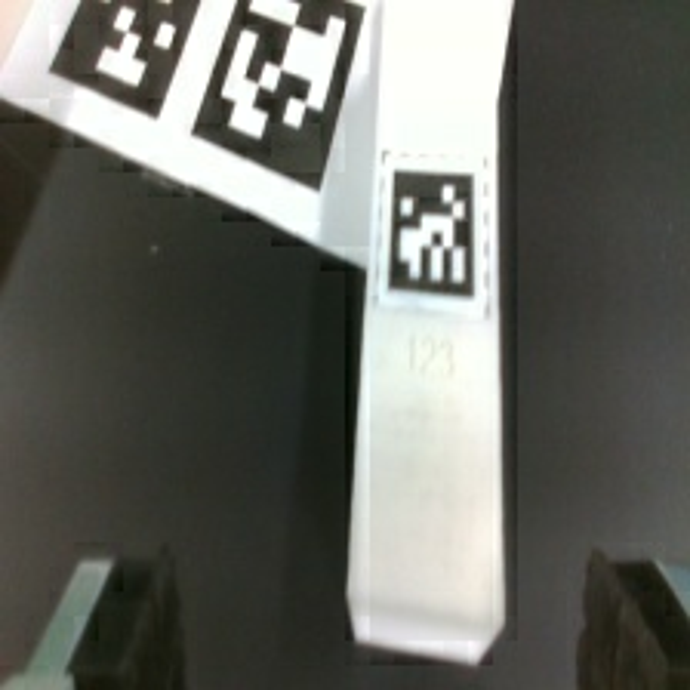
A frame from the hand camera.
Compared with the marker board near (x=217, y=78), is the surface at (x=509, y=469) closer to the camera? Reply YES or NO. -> YES
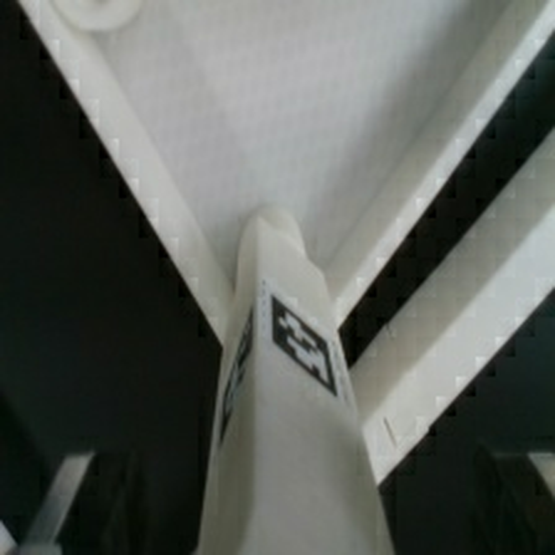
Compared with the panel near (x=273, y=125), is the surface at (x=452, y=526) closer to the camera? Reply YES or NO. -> NO
